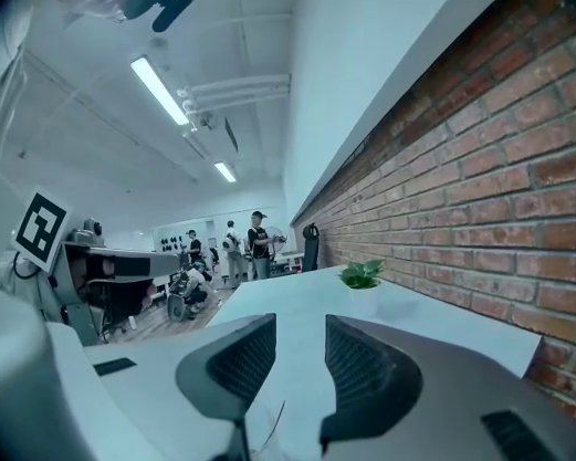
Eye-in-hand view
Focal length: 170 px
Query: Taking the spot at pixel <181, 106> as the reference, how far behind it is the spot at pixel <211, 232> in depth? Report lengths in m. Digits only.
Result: 3.3
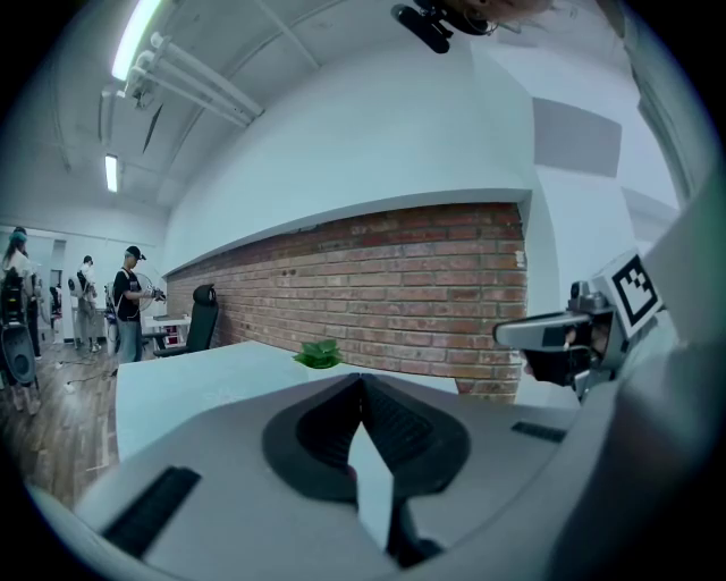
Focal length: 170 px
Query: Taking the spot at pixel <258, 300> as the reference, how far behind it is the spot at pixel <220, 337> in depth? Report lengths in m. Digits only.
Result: 0.2
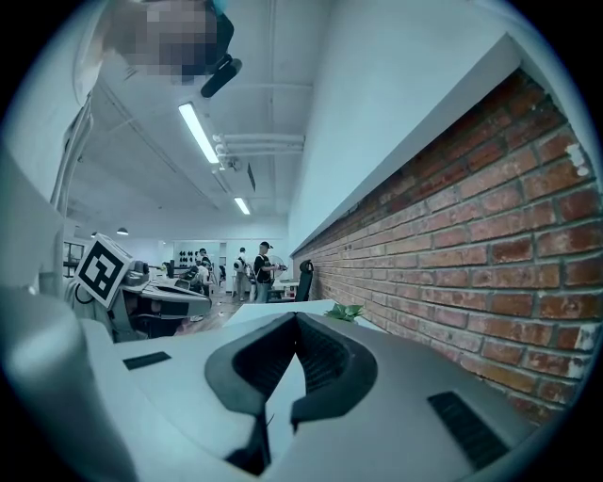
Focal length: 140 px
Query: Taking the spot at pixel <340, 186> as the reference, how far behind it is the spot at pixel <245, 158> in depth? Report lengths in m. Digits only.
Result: 1.7
